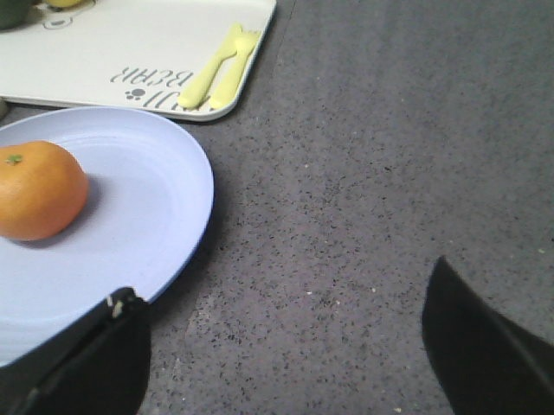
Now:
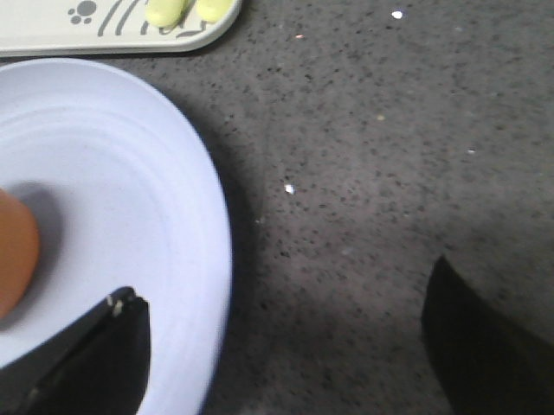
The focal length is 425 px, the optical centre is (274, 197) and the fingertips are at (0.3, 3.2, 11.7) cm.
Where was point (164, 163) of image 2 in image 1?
[176, 170]
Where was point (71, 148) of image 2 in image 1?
[114, 158]
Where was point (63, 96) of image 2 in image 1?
[118, 129]
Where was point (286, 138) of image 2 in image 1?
[251, 170]
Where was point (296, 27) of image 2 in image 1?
[266, 119]
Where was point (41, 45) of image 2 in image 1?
[106, 104]
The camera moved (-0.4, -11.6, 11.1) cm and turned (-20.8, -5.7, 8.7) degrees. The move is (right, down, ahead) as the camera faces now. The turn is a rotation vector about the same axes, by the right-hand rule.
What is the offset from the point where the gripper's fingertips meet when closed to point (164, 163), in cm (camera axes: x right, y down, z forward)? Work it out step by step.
Match in image 1: (176, 170)
Lens distortion: small
Without the rotation = (176, 170) rotated by (20.8, 5.7, -8.7) degrees = (198, 20)
Parallax in y = 20 - 163 = -143 px
Pixels from centre = 20 - 197 = -177 px
Depth = (focal length * move down - pixels from centre * move ahead) / parallax = (425 * (-11.6) - (-177) * 11.1) / (-143) = (-4930 - (-1964.7)) / (-143) = -2965.3 / (-143) = 20.7 cm
Right of the camera = (x - centre x) * depth / focal length = (164 - 274) * 20.7 / 425 = -5.4 cm
Down from the camera = (y - centre y) * depth / focal length = (163 - 197) * 20.7 / 425 = -1.7 cm
From the fingertips = (right, down, depth) - fingertips = (-5.4, -1.7, 20.7) - (0.3, 3.2, 11.7) = (-5.7, -4.9, 9.0) cm
Would closing now pinch that exact spot? no
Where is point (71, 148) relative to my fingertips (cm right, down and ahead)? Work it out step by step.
Match in image 1: (114, 158)
Lens distortion: small
Without the rotation = (114, 158) rotated by (20.8, 5.7, -8.7) degrees = (132, 19)
Parallax in y = 19 - 148 = -129 px
Pixels from centre = 19 - 197 = -178 px
Depth = (focal length * move down - pixels from centre * move ahead) / parallax = (425 * (-11.6) - (-178) * 11.1) / (-129) = (-4930 - (-1975.8)) / (-129) = -2954.2 / (-129) = 22.9 cm
Right of the camera = (x - centre x) * depth / focal length = (71 - 274) * 22.9 / 425 = -10.9 cm
Down from the camera = (y - centre y) * depth / focal length = (148 - 197) * 22.9 / 425 = -2.6 cm
From the fingertips = (right, down, depth) - fingertips = (-10.9, -2.6, 22.9) - (0.3, 3.2, 11.7) = (-11.2, -5.8, 11.2) cm
Would closing now pinch that exact spot? no
